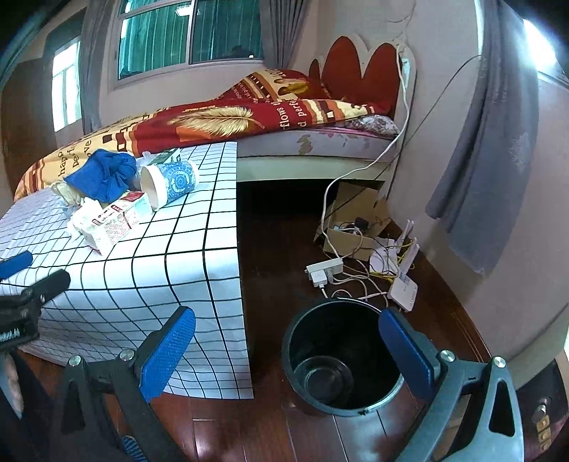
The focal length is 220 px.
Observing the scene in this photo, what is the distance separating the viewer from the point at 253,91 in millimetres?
1271

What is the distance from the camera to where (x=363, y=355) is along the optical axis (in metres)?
0.465

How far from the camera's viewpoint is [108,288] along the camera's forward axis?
198 millimetres

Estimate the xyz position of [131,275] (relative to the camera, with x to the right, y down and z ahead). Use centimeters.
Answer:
(-18.0, 3.5, 20.4)

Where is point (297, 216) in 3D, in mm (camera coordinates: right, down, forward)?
(51, -140, 1098)

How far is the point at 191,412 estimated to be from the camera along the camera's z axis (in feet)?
1.303

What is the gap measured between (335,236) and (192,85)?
194.6 centimetres

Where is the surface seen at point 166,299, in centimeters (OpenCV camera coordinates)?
(-15.0, 6.8, 23.5)

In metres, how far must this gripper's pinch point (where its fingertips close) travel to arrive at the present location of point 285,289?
0.625

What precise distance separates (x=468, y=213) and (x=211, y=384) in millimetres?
782

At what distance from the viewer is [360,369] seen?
1.557ft

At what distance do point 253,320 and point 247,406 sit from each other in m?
0.272

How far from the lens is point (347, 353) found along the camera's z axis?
1.676 feet

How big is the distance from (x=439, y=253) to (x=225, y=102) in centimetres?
120.0

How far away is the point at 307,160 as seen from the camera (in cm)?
79.1

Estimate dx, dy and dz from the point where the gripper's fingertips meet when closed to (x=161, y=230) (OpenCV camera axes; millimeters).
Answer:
(-168, -55, 124)

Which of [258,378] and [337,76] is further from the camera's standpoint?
[337,76]

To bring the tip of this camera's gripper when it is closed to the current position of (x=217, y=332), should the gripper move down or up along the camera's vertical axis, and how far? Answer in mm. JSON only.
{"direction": "down", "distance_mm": 99}

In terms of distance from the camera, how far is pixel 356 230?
0.954 meters

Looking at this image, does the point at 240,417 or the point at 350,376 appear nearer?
the point at 240,417

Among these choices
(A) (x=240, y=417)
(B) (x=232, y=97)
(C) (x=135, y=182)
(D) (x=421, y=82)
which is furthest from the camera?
(B) (x=232, y=97)

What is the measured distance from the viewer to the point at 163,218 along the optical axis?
10.89 inches

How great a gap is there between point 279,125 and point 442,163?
2.062ft

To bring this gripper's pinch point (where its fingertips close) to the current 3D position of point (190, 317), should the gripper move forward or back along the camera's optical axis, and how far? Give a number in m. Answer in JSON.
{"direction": "back", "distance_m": 0.024}

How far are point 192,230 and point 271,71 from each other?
171.1 centimetres

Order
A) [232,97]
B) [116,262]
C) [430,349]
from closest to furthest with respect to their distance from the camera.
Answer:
[430,349] < [116,262] < [232,97]

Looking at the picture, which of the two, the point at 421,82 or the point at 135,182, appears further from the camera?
the point at 421,82
